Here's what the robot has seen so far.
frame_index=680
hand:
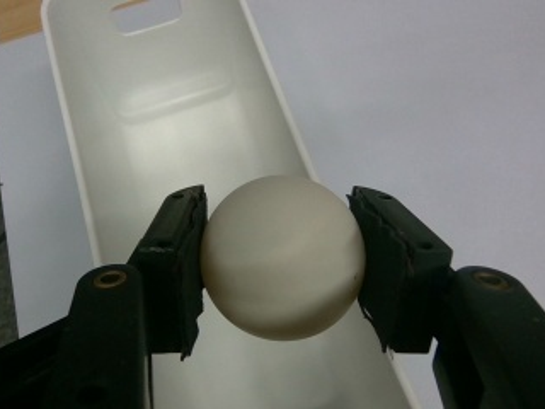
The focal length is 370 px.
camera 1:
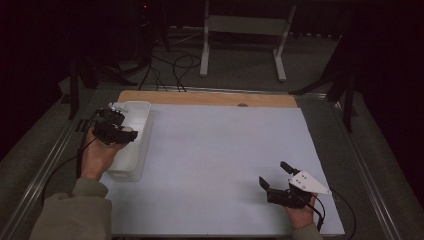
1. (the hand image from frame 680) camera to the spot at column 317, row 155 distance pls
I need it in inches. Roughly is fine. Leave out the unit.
10
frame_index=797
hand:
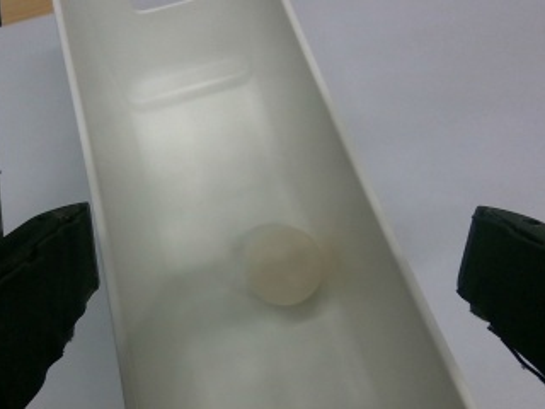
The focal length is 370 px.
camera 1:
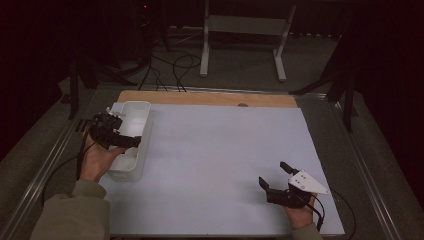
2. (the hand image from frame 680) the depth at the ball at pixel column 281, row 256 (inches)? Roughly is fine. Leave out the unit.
3
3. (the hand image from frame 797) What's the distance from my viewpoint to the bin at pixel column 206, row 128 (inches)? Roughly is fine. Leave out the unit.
9
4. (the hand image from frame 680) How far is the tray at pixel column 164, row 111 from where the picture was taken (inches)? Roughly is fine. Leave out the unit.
10
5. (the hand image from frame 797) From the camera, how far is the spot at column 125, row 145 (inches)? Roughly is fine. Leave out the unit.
8
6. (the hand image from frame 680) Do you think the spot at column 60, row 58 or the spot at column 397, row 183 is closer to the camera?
spot at column 60, row 58
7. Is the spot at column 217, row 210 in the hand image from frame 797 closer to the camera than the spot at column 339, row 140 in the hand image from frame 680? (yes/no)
yes
